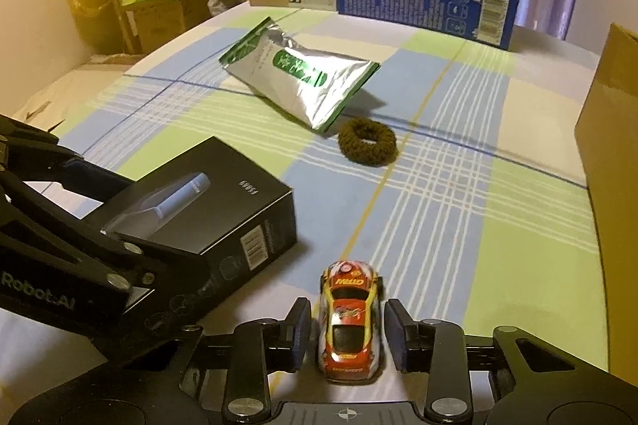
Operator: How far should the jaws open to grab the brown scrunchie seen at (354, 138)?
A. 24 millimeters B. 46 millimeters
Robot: B. 46 millimeters
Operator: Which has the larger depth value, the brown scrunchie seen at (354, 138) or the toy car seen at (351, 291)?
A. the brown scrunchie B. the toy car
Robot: A. the brown scrunchie
